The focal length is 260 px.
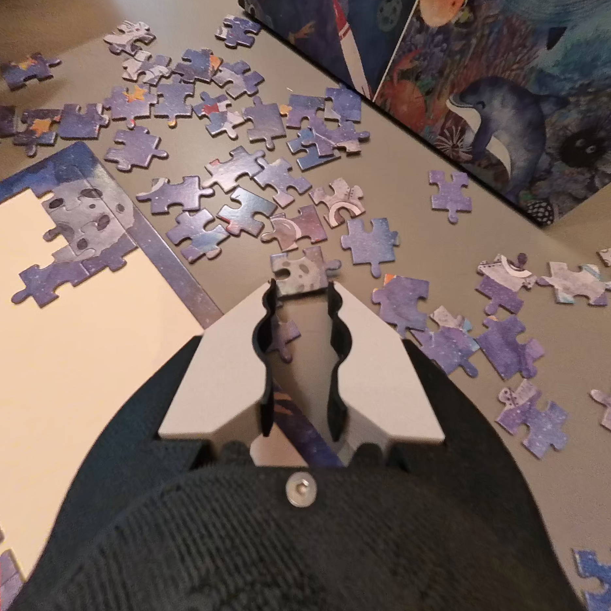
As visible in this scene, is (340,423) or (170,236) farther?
(170,236)

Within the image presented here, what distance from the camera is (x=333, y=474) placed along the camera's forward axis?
0.052 metres

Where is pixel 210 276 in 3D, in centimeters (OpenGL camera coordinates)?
(-5.8, 1.8, -16.2)

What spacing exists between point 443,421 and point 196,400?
0.064m

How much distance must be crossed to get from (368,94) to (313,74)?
5.0 cm

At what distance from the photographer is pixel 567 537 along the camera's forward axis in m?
0.129

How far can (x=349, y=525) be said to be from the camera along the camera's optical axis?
0.045m

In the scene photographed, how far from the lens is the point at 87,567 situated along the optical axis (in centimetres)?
4.0

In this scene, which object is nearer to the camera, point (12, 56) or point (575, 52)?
point (575, 52)

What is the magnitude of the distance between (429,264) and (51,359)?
227 millimetres

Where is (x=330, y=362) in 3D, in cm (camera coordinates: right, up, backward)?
(1.4, -3.2, -14.9)

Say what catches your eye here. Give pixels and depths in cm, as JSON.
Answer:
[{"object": "upright picture box", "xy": [482, 95], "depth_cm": 16.2}, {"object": "puzzle board", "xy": [91, 163], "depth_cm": 18.0}]

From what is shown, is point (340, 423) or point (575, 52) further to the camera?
point (575, 52)

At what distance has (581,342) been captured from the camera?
15.8 cm

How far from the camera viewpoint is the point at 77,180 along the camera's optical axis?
0.575 feet

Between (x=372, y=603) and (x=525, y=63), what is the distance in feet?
0.758

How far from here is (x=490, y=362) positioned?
0.501ft

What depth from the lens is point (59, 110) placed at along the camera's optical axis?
191mm
